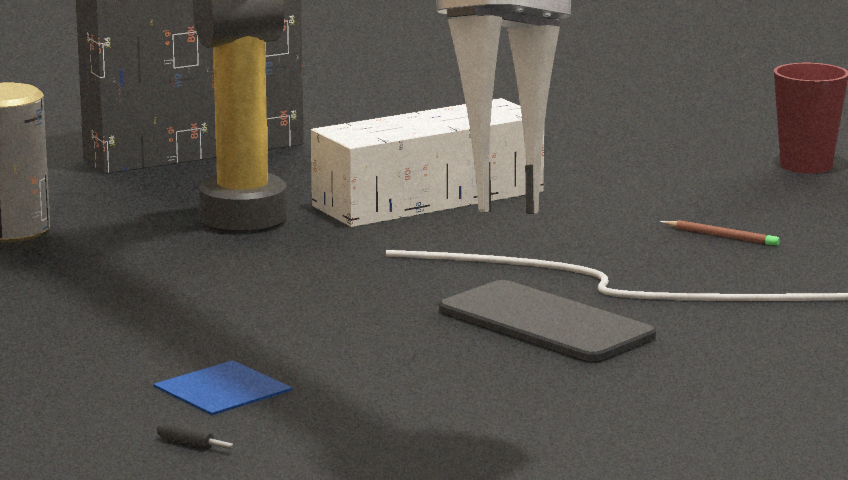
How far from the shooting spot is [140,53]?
84.78 inches

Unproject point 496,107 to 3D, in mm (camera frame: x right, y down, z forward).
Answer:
(64, -118, 2121)

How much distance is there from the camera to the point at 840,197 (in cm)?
210.2

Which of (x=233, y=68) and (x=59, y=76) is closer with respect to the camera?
(x=233, y=68)

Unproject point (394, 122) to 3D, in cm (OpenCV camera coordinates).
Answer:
(-2.6, -10.2, 207.4)

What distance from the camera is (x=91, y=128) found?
85.89 inches

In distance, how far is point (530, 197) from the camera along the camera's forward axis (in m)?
1.541

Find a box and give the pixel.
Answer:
(413, 164)

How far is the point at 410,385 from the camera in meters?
1.683

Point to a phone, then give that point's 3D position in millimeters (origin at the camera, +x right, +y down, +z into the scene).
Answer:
[548, 320], at (93, 60, 1784)

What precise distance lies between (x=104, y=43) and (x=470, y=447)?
2.334 ft

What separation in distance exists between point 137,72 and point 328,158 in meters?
0.230

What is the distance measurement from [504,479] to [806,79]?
0.791m

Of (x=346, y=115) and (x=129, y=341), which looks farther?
(x=346, y=115)

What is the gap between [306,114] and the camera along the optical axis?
2.363 metres

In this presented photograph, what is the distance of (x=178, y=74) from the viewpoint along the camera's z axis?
7.144 ft

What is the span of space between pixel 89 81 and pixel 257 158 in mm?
243

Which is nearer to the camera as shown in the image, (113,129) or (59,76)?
(113,129)

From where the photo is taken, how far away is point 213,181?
6.658 ft
